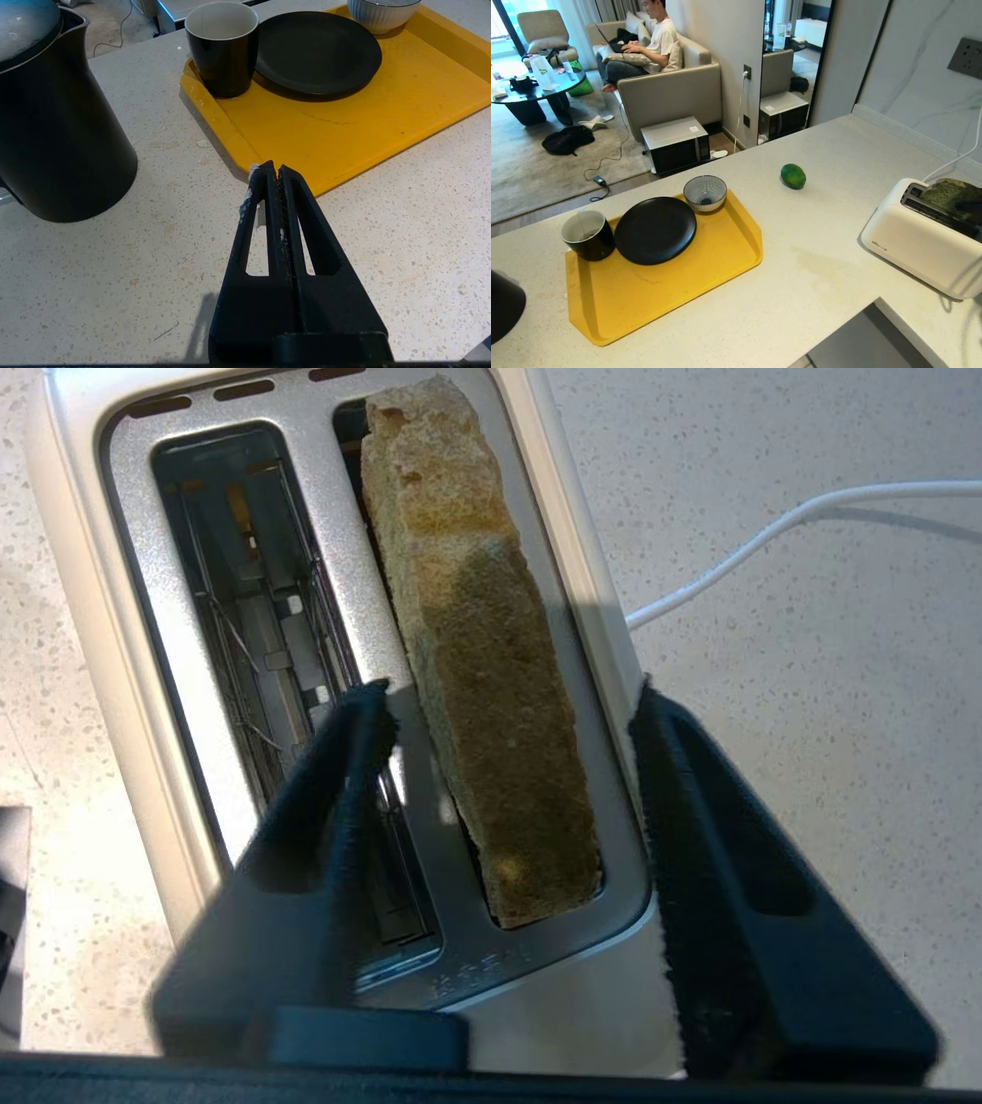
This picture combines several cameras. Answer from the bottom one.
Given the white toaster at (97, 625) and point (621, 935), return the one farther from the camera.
point (621, 935)
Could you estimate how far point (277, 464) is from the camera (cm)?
15.0
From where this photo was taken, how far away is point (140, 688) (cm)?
13.5
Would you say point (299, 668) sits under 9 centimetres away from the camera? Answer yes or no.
No
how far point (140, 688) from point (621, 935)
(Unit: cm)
12.2
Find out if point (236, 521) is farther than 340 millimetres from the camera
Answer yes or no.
No
